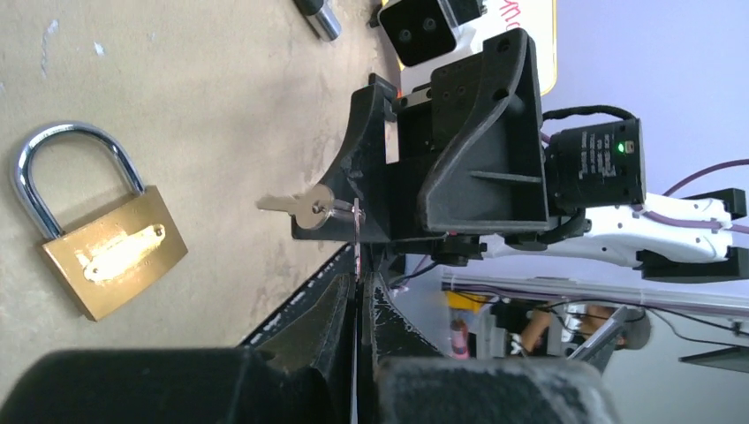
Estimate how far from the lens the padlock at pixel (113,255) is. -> 20.8 cm.
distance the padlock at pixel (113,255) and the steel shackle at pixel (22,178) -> 5.4 cm.
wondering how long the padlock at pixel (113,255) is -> 9.6 cm.
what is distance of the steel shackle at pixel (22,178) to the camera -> 17.7 cm.
